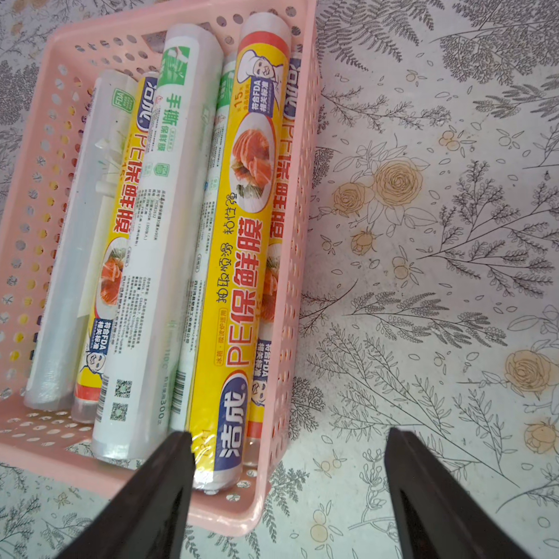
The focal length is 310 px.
sideways move needed to align with the pink basket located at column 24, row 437? I need it in cm. Digits only. Count right as positive.
=> -19.9
How far ahead, along the approach direction, is the pink basket from the gripper fingers? I need it in cm. Digits only.
=> 9.5
